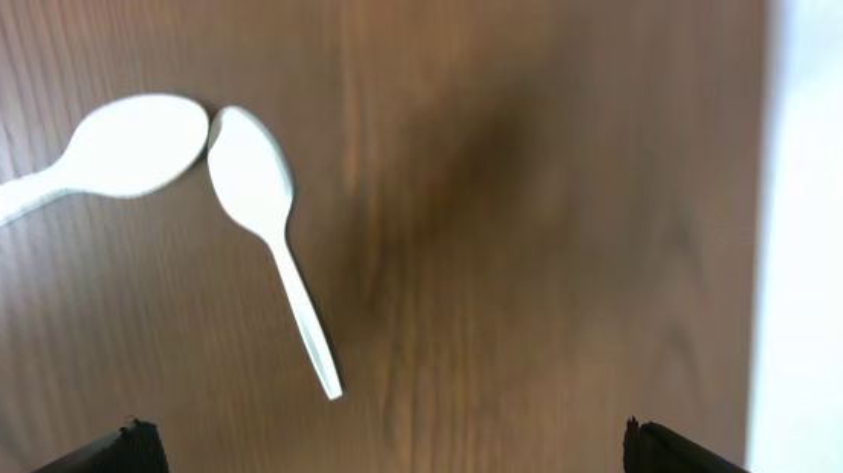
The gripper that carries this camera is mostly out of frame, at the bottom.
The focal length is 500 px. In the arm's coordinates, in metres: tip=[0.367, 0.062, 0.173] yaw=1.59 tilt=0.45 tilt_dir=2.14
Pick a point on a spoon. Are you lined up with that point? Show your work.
Spoon: pixel (248, 165)
Where the gripper would land: (251, 264)
Offset right in the picture ≈ 0.000 m
Offset up in the picture ≈ 0.052 m
Picture right, in the arm's axes = (cos(yaw), sin(yaw)) = (cos(1.59), sin(1.59)) = (-0.019, 1.000)
Picture up, in the arm's axes = (-sin(yaw), cos(yaw)) = (-1.000, -0.019)
Move = offset right * picture right + offset up * picture up = 0.000 * (-0.019, 1.000) + 0.052 * (-1.000, -0.019) = (-0.052, -0.001) m
Target = tip + move = (0.367, 0.062) + (-0.052, -0.001) = (0.315, 0.061) m
Distance to move = sqrt((-0.052)^2 + (-0.001)^2) = 0.052 m
Lined up (within 0.02 m)? 0.052 >= 0.02, so no
